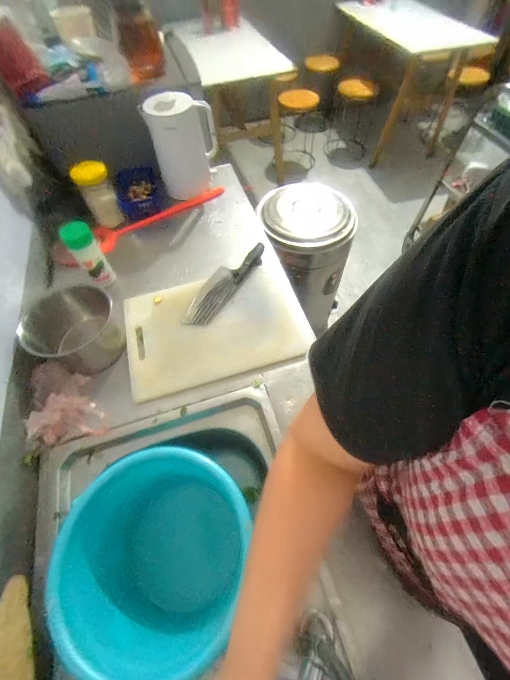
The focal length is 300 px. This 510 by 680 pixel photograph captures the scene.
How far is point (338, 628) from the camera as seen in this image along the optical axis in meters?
0.435

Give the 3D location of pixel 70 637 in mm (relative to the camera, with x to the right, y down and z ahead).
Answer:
(-238, 383, 385)

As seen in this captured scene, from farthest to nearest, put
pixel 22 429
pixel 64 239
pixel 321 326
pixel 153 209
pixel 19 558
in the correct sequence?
pixel 321 326 → pixel 153 209 → pixel 64 239 → pixel 22 429 → pixel 19 558

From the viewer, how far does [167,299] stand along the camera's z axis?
73.7 centimetres

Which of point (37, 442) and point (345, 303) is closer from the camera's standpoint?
point (37, 442)

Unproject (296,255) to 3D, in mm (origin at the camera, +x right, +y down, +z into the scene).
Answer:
(151, -307, 1091)

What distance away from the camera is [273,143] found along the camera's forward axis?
7.879 ft

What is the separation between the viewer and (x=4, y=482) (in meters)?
0.494

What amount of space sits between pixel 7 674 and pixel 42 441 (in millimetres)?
318

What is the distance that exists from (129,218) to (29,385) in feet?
1.805

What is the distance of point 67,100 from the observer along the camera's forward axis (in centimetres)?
81.8

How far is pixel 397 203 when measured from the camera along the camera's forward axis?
2167 mm

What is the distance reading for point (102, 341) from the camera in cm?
65.9

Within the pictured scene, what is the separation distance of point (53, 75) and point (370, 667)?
58.56 inches

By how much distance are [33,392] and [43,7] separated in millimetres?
1343

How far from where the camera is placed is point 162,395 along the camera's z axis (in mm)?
621

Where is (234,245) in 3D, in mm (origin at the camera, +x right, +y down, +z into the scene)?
(-61, -276, 870)

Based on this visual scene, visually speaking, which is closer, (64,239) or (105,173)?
(64,239)

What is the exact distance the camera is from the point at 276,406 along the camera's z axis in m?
0.610

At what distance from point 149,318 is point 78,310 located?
5.83 inches

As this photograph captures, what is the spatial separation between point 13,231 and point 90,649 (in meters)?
0.843

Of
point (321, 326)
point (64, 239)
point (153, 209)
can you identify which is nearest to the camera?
point (64, 239)

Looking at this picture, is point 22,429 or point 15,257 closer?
point 22,429
